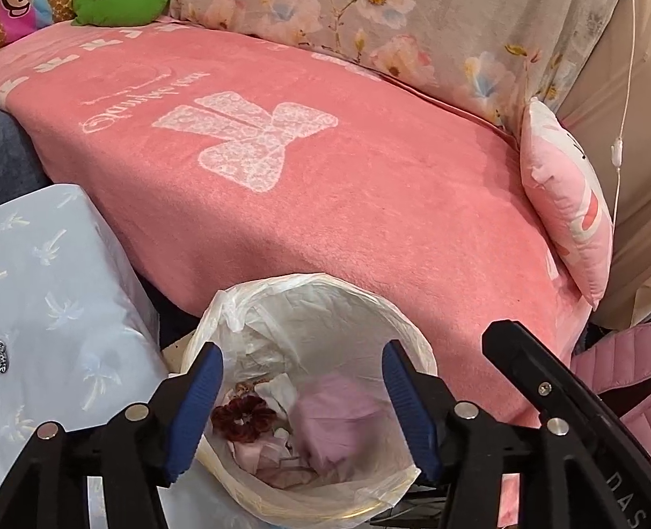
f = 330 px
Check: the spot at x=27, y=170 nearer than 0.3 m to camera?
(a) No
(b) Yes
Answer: (a)
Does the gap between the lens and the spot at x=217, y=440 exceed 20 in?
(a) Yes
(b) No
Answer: (b)
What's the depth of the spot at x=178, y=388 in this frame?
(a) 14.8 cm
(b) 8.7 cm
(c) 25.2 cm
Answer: (b)
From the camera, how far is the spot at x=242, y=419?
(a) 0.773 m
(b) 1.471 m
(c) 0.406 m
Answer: (c)
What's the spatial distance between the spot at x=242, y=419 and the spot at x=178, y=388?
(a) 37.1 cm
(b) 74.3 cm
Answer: (a)
